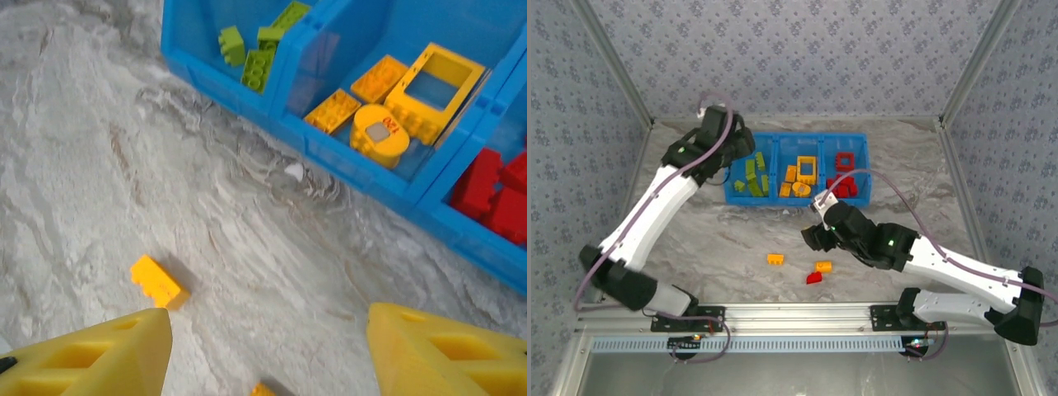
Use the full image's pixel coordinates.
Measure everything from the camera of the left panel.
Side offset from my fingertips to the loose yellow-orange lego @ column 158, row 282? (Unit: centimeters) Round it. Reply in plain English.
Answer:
Lining my fingers up with the loose yellow-orange lego @ column 158, row 282 takes a sideways move of 9 cm to the left.
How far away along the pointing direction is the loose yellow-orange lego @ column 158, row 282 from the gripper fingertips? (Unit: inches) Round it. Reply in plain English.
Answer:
The forward offset of the loose yellow-orange lego @ column 158, row 282 from the gripper's fingertips along the tool axis is 6 in.
